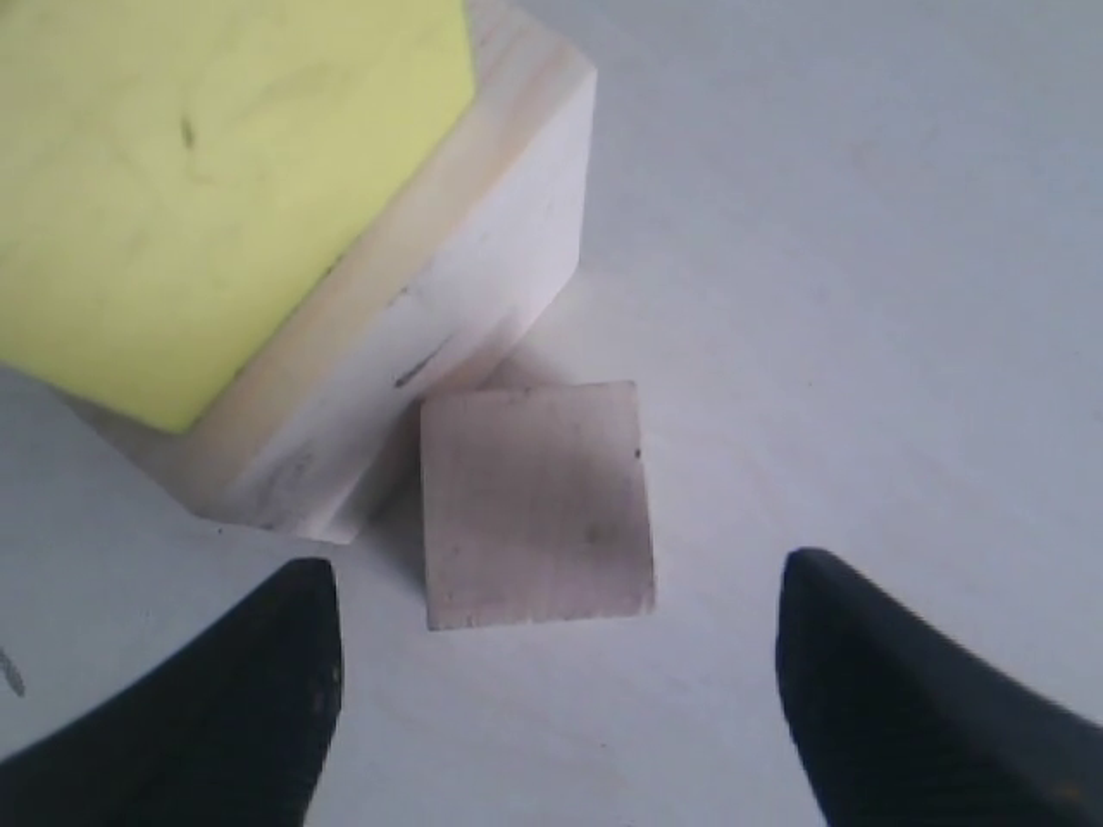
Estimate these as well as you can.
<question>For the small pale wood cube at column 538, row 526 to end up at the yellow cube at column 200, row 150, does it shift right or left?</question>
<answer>left</answer>
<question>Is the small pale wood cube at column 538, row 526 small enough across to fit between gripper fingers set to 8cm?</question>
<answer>Yes.</answer>
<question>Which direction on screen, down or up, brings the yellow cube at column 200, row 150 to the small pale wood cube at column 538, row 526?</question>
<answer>down</answer>
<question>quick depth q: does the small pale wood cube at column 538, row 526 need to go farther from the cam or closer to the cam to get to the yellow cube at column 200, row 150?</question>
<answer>closer</answer>
